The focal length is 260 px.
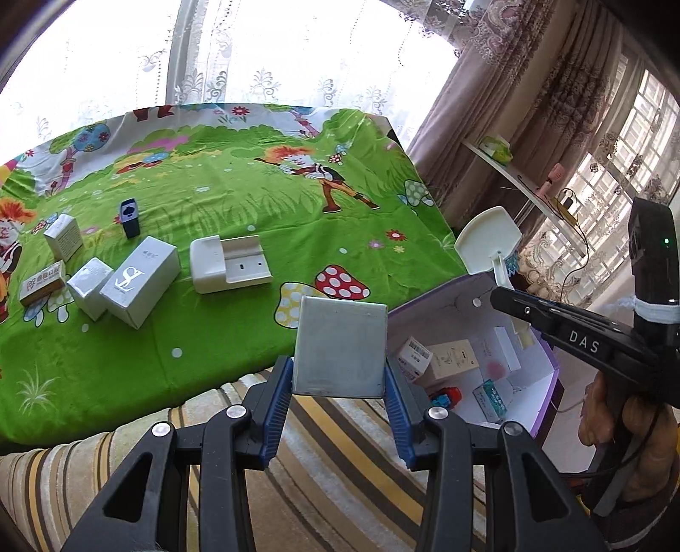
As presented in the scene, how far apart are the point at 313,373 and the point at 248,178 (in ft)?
1.249

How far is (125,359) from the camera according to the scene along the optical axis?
173mm

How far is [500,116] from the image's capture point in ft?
2.711

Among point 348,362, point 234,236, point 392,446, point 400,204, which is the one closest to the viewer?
point 348,362

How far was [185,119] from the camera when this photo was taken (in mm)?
440

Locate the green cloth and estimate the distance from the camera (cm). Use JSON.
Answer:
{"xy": [238, 339], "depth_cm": 22.3}

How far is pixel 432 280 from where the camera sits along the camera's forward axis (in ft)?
1.143

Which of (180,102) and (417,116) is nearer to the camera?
(180,102)

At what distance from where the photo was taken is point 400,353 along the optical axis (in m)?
0.305

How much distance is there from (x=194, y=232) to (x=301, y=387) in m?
0.264

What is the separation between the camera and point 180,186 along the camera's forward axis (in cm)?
33.1

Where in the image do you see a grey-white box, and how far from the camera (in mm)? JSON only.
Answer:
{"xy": [340, 347], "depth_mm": 110}

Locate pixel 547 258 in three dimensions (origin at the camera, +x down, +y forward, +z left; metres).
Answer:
(-0.226, 1.273, -1.365)

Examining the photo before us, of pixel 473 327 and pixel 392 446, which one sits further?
pixel 473 327

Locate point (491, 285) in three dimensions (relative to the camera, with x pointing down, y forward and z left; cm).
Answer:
(-1.4, 41.9, -28.5)

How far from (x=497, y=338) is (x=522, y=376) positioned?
0.112 m

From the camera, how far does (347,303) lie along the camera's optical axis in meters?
0.118

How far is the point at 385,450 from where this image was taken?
0.421 feet

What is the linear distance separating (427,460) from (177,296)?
251 mm
